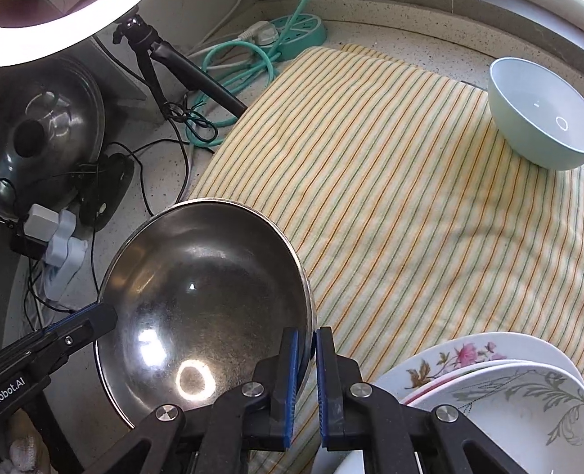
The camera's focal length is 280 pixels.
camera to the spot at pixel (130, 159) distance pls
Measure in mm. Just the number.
375
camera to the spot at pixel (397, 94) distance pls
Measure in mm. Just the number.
230
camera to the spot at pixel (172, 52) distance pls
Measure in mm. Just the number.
232
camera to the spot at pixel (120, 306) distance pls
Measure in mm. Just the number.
158
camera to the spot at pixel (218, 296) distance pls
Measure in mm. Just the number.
165
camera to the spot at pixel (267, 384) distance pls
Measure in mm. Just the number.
81
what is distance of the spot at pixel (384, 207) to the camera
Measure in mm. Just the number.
193
